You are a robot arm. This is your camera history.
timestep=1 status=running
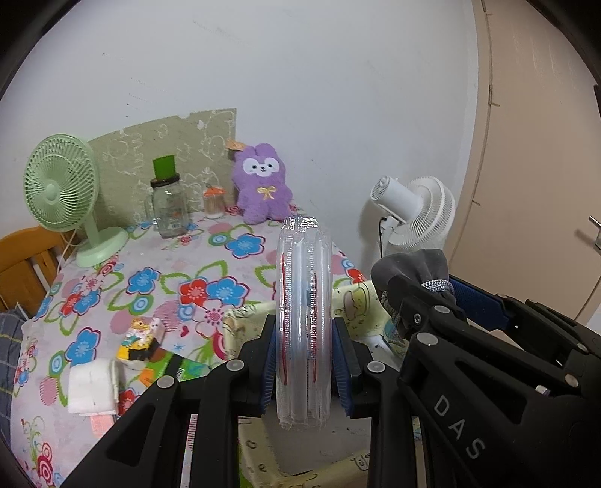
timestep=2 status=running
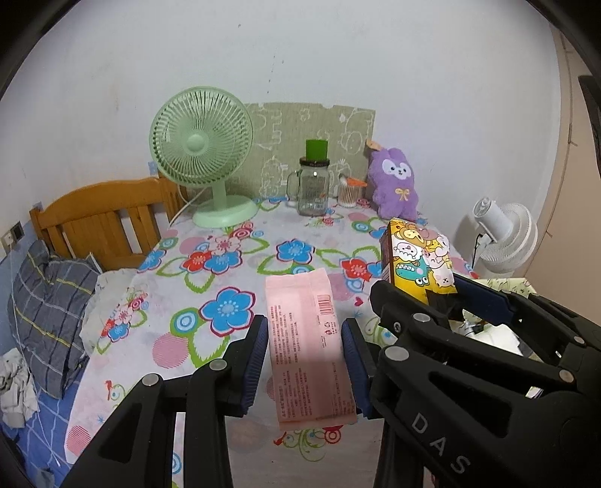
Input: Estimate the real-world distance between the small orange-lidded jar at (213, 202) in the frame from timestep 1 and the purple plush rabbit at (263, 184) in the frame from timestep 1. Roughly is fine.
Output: approx. 136 mm
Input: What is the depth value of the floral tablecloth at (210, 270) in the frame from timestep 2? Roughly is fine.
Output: approx. 391 mm
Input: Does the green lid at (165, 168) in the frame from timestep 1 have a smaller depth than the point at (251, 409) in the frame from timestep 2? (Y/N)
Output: N
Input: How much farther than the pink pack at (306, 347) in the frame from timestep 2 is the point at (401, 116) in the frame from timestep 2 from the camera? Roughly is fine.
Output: approx. 428 mm
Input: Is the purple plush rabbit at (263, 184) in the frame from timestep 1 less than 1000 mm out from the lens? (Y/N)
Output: Y
